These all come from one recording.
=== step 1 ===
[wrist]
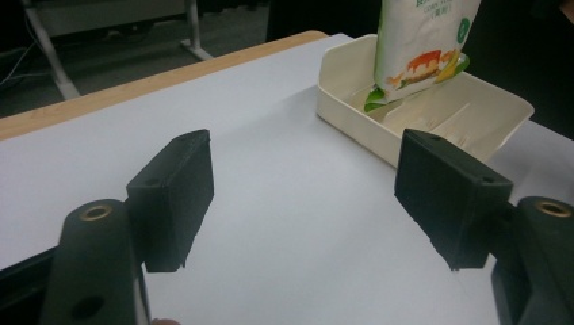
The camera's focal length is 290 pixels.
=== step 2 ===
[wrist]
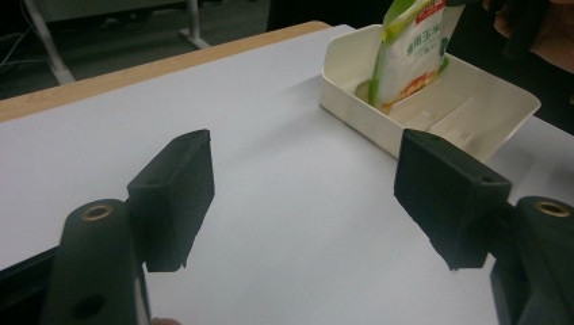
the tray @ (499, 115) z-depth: 37.3 centimeters
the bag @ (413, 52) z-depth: 31.4 centimeters
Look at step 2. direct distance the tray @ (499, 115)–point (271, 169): 30.1 centimeters
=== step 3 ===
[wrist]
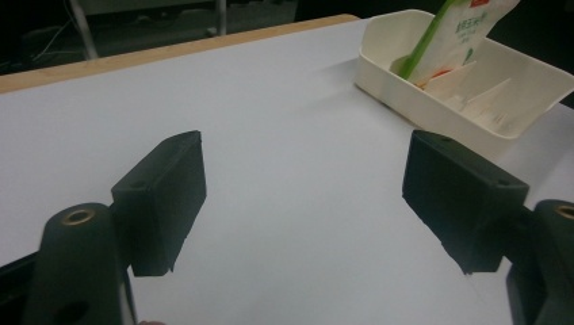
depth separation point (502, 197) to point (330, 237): 18.3 centimeters
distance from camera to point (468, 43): 38.0 centimeters
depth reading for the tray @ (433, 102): 34.6 centimeters
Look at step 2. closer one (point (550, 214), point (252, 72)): Point (550, 214)
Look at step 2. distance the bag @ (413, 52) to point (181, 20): 220.2 centimeters
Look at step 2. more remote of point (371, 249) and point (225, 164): Point (225, 164)
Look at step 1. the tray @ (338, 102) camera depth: 37.9 centimeters
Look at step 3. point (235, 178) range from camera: 28.6 centimeters
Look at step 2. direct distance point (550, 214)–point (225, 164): 29.3 centimeters
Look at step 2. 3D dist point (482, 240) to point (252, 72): 44.1 centimeters
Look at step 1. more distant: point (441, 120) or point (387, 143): Point (441, 120)
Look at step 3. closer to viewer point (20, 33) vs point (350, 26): Point (350, 26)
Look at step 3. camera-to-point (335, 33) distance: 59.1 centimeters
